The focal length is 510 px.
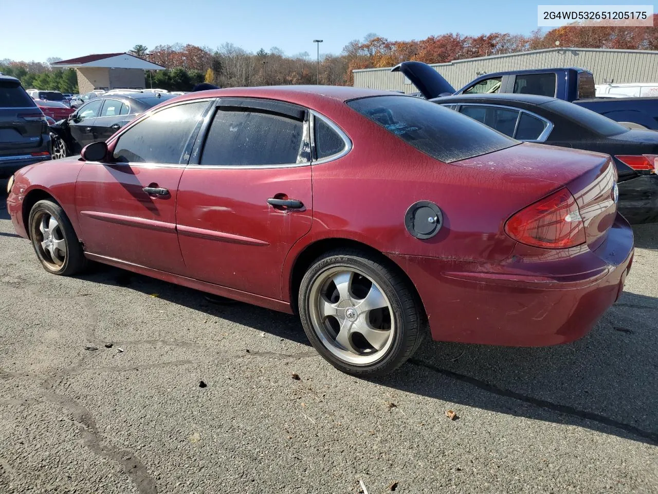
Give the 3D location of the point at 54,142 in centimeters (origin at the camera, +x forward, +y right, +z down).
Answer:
(1073, -572, -217)

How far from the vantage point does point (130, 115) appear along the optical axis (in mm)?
9227

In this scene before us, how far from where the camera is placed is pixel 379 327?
9.56ft

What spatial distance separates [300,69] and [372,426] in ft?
224

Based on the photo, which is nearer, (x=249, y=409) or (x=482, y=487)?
(x=482, y=487)

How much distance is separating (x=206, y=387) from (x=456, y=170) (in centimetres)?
180

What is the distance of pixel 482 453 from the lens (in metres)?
2.33

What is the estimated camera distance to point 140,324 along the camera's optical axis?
3699 millimetres

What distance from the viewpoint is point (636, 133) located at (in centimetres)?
534

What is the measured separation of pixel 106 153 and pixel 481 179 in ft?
9.64

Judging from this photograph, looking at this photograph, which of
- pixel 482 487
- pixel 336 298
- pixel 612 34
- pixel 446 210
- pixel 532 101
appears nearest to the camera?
pixel 482 487

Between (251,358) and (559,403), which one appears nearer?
(559,403)

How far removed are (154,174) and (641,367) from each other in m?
3.38

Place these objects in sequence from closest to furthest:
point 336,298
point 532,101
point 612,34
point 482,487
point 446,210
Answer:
point 482,487 < point 446,210 < point 336,298 < point 532,101 < point 612,34

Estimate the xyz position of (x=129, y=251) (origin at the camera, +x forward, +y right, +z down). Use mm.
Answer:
(3957, -1536, 38)

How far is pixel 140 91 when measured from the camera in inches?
418

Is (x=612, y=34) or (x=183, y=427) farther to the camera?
(x=612, y=34)

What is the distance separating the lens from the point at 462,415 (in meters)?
2.62

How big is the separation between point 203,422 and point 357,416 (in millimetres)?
776

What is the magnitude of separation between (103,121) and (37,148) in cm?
147

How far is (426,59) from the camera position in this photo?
68.9 m

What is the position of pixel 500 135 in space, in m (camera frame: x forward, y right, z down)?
(3.54, 1.18, -0.77)

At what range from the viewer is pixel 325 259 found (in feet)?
9.50
